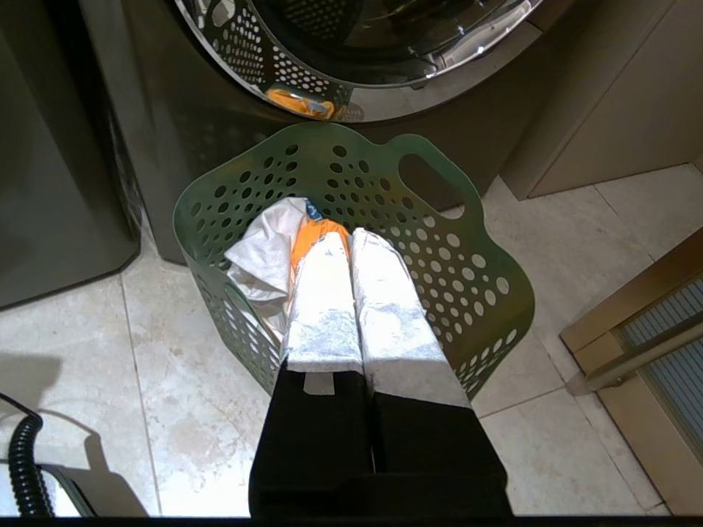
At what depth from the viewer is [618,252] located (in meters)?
1.002

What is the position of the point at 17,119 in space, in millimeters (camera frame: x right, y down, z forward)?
(-362, -156, 476)

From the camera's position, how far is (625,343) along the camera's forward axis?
29.99 inches

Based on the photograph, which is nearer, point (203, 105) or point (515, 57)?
point (203, 105)

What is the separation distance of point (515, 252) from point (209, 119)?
0.657m

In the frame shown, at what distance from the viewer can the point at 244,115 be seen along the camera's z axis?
0.569 m

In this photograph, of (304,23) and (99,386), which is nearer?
(304,23)

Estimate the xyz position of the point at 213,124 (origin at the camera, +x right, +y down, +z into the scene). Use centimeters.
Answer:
(-17.0, -17.0, 56.4)

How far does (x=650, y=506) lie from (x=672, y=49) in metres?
0.701

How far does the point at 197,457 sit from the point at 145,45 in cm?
52.7

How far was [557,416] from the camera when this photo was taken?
0.799 m

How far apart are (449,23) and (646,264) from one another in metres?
0.693

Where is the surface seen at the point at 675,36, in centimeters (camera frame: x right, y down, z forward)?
(48.0, -33.7, 74.1)

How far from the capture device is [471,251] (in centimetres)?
59.5

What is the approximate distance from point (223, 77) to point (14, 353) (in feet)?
1.735

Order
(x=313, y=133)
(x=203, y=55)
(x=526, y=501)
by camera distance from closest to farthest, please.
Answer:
(x=203, y=55), (x=313, y=133), (x=526, y=501)

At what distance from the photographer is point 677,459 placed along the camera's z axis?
71.5cm

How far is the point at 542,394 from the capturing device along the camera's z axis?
2.671ft

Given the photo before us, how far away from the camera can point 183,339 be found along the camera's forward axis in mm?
729

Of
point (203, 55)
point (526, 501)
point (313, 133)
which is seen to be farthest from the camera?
point (526, 501)

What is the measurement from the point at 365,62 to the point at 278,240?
9.68 inches

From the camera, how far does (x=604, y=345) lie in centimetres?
79.3

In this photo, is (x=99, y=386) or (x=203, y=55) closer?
(x=203, y=55)
